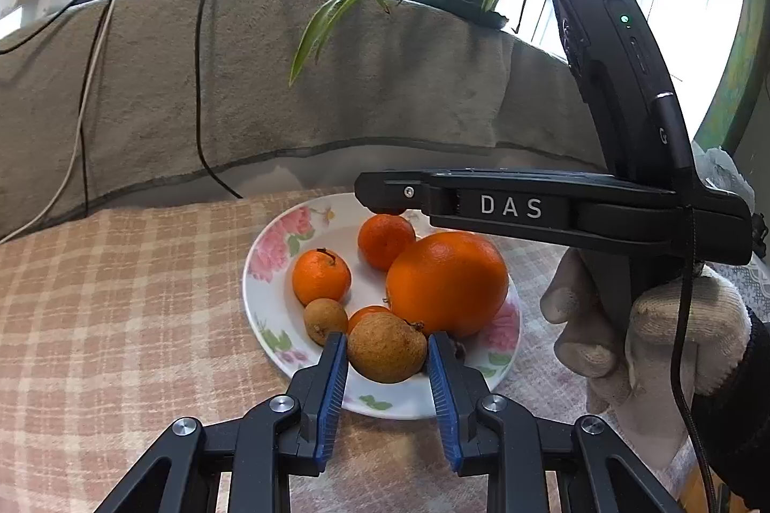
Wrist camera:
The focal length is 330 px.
Would swinging the camera right bring the plate near (x=266, y=297) closer to the middle of the image?
A) yes
B) no
=> B)
Suppose the arm on whichever side of the frame is closer handles the plate near (x=266, y=297). Is that the right-side arm?
A) yes
B) no
=> B)
